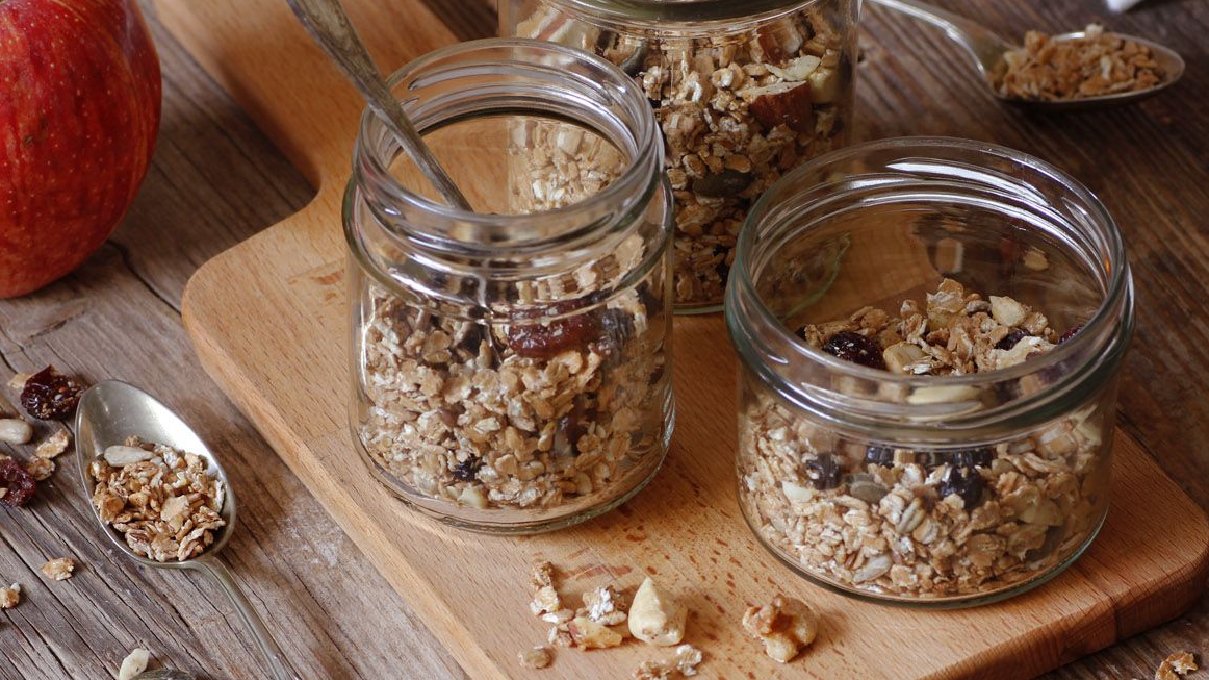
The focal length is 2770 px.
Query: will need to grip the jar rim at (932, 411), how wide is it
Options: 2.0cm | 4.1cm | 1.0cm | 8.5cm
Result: 8.5cm
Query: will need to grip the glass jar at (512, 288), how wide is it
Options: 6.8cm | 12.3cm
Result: 6.8cm
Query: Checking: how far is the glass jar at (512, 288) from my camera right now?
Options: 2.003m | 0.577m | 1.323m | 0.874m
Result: 0.577m
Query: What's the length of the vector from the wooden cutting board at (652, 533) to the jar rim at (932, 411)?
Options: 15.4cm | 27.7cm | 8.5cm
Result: 8.5cm
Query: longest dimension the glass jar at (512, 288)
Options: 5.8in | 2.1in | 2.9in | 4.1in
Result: 4.1in
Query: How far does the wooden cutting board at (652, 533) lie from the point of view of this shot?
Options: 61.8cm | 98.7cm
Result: 61.8cm
